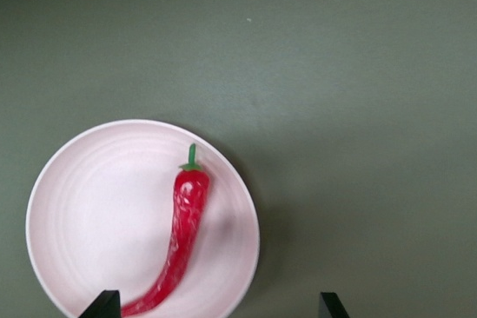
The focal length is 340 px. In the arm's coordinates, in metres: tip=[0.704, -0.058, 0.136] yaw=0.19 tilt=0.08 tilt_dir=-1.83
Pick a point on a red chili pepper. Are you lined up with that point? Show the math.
Red chili pepper: pixel (183, 229)
Going straight down, the gripper lands at: (235, 219)
Gap right in the image: about -0.044 m
Gap up in the image: about -0.006 m
Image right, in the arm's axes = (cos(yaw), sin(yaw)) = (cos(0.19), sin(0.19)) = (0.982, 0.189)
Image up, in the arm's axes = (-sin(yaw), cos(yaw)) = (-0.189, 0.982)
Move = gap right * image right + gap up * image up = -0.044 * (0.982, 0.189) + (-0.006) * (-0.189, 0.982) = (-0.042, -0.014) m
Goal = tip + move = (0.704, -0.058) + (-0.042, -0.014) = (0.662, -0.072) m
Distance to move = sqrt((-0.042)^2 + (-0.014)^2) = 0.044 m
Lined up (within 0.02 m)? 0.044 >= 0.02, so no
